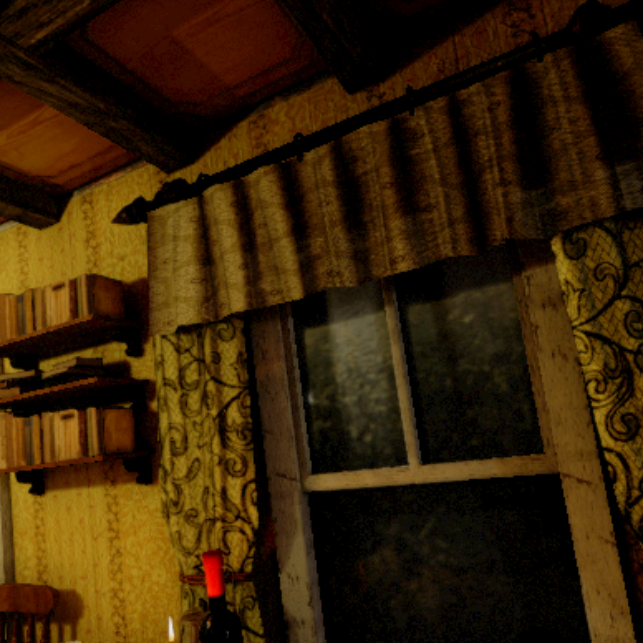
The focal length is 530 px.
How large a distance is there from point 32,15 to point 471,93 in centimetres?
122

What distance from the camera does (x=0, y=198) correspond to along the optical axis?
2311mm

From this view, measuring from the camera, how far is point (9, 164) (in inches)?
90.0

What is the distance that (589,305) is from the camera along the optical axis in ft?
4.70

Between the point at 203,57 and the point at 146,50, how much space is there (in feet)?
0.61

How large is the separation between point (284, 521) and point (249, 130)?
1516 millimetres

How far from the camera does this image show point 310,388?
6.45 feet

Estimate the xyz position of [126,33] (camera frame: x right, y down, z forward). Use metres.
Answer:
(-0.62, -0.90, 1.72)

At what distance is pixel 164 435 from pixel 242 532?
0.48m

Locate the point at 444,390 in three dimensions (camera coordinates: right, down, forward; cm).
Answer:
(40, 23, 176)

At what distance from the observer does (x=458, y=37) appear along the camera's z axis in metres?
1.86

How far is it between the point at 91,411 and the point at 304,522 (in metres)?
0.93

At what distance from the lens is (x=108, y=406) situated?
2.08 m

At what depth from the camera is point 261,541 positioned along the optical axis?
6.22 feet

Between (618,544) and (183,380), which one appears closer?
(618,544)

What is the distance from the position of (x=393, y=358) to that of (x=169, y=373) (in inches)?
32.4

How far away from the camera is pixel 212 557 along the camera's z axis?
128 centimetres

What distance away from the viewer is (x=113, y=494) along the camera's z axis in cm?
222

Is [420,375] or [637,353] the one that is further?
[420,375]

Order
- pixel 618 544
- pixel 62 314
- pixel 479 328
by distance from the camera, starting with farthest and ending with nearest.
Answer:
pixel 62 314, pixel 479 328, pixel 618 544

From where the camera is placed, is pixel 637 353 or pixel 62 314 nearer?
pixel 637 353

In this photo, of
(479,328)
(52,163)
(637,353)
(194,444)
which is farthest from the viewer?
(52,163)

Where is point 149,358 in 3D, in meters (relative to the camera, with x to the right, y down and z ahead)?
(-0.74, 0.17, 2.23)
